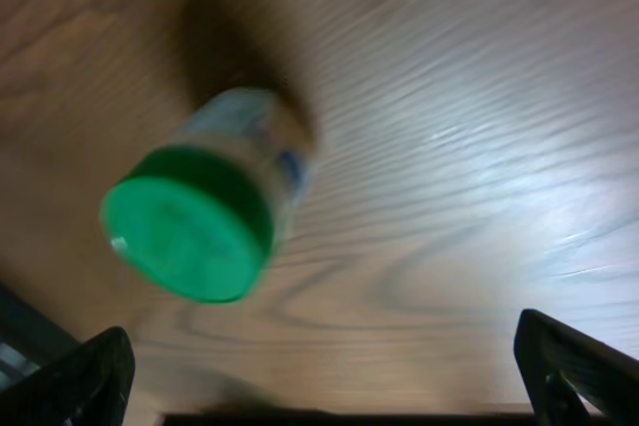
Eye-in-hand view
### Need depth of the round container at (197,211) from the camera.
13.1 cm

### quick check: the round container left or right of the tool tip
Left

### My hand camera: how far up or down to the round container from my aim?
1.7 cm up

